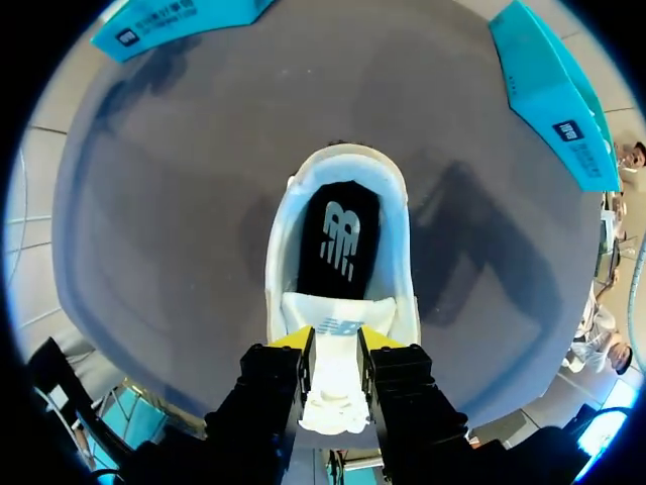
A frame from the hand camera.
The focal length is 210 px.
distance camera to the spot at x=267, y=87: 174mm
the spot at x=244, y=153 observed depth: 184mm
the spot at x=218, y=113 z distance from camera: 173mm
the spot at x=179, y=210 depth: 185mm
spatial distance the spot at x=349, y=97 to the spot at x=405, y=162: 92mm
